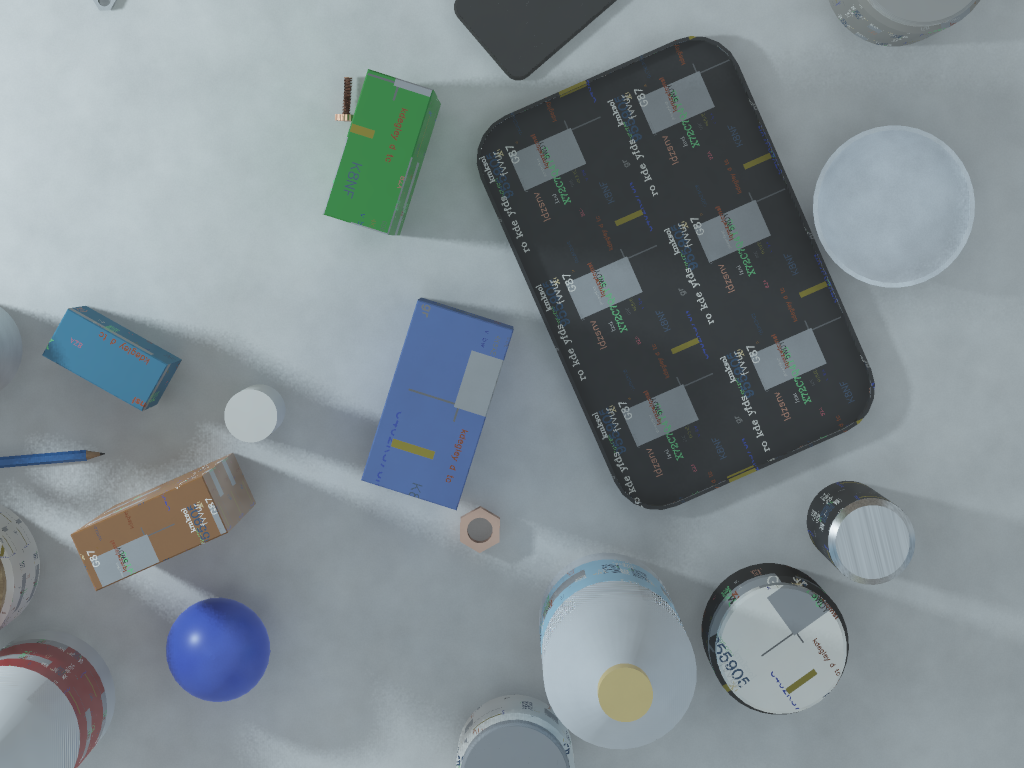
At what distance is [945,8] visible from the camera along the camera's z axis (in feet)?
5.599

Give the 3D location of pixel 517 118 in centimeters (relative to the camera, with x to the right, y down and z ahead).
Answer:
(0.4, -17.2, 184.7)

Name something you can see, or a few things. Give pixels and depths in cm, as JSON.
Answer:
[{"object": "cylinder", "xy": [254, 413], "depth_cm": 179.4}, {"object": "bowl", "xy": [893, 206], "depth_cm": 184.9}]

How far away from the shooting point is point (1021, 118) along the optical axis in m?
1.851

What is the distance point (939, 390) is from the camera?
1859 millimetres

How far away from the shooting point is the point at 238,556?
6.116 ft

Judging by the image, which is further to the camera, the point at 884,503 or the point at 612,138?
the point at 612,138

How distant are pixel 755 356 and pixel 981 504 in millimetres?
177

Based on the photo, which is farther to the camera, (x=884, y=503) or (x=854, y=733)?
(x=854, y=733)

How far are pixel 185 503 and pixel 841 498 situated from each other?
0.408 m

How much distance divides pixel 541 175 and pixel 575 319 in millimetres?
96

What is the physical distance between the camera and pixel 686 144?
184.8 cm

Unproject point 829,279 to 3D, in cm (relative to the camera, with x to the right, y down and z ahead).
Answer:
(20.5, -6.8, 184.4)

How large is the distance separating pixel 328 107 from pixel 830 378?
1.215ft

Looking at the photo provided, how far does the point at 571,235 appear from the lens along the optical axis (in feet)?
6.073

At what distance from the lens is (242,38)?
6.061 ft

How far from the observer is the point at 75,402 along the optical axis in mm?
1859
